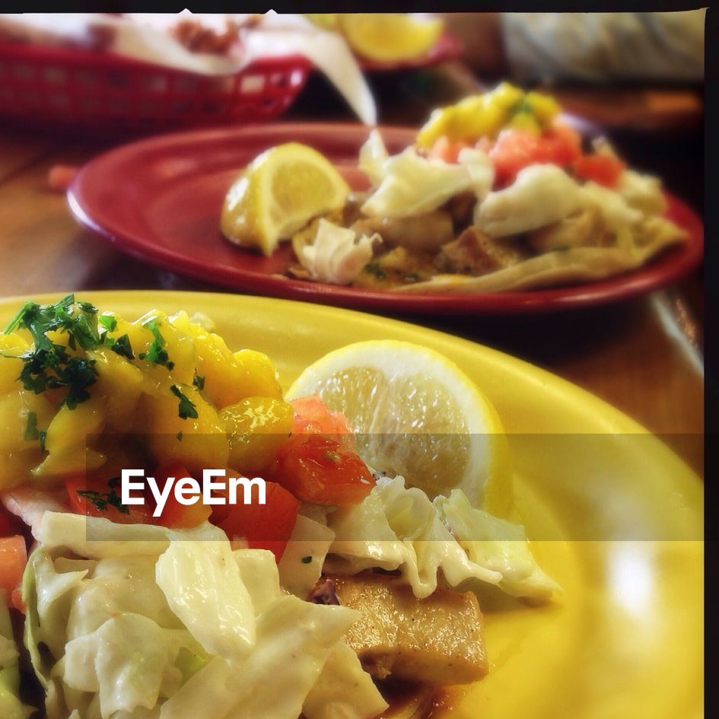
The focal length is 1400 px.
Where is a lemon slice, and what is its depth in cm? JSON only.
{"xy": [417, 419], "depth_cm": 38.7}
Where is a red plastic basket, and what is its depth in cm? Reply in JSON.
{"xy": [95, 82], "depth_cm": 63.8}
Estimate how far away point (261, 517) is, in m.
0.339
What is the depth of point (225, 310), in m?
0.448
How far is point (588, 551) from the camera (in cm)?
37.3
